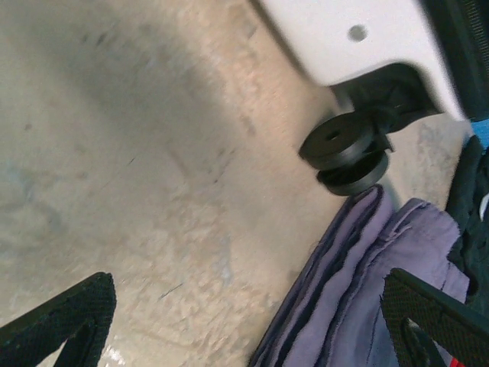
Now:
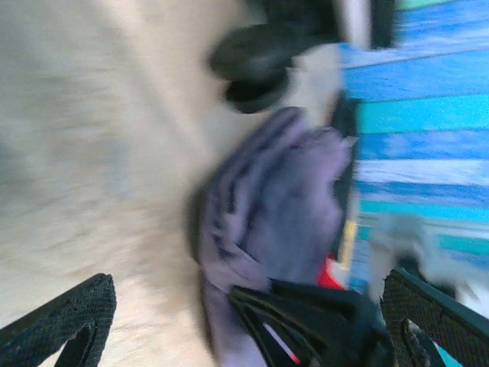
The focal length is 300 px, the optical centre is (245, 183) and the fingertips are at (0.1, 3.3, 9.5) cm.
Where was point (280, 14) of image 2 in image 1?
[364, 102]
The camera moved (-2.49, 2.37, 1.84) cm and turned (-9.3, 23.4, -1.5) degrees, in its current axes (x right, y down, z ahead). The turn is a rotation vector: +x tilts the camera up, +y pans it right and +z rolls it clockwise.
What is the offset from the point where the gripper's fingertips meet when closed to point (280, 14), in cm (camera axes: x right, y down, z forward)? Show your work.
In image 1: (364, 102)
Lens distortion: small
With the camera's turn undone = (364, 102) rotated by (9.3, -23.4, 1.5) degrees = (241, 56)
Parallax in y = 56 - 14 = 42 px
Pixels from centre = 56 - 183 = -127 px
Depth = (focal length * move down - pixels from centre * move ahead) / parallax = (300 * 2.37 - (-127) * 1.84) / 42 = (711 - (-233.68)) / 42 = 944.68 / 42 = 22.5 cm
Right of the camera = (x - centre x) * depth / focal length = (280 - 245) * 22.5 / 300 = 2.6 cm
Down from the camera = (y - centre y) * depth / focal length = (14 - 183) * 22.5 / 300 = -12.7 cm
From the fingertips = (right, down, depth) - fingertips = (2.6, -12.7, 22.5) - (0.1, 3.3, 9.5) = (2.5, -16.0, 13.0) cm
Would closing now pinch that exact spot? no
